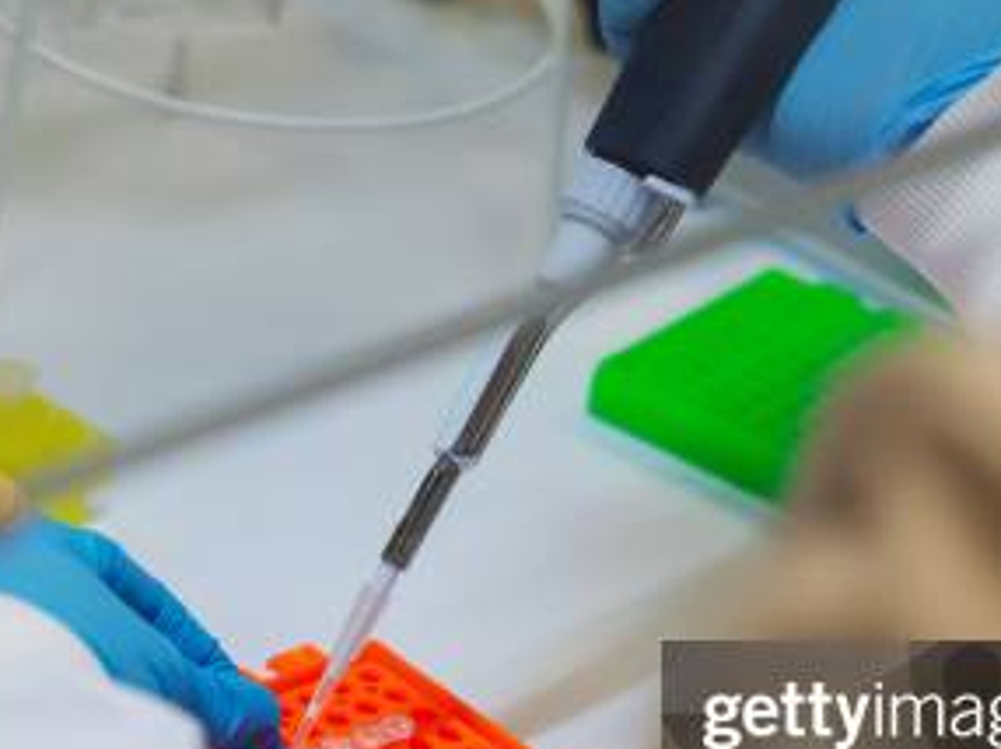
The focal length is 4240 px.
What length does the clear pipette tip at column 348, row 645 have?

I'd put the clear pipette tip at column 348, row 645 at 0.2 feet.

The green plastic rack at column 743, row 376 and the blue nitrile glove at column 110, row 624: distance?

Approximately 1.2 feet.

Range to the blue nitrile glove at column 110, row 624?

The depth is 3.7 feet.

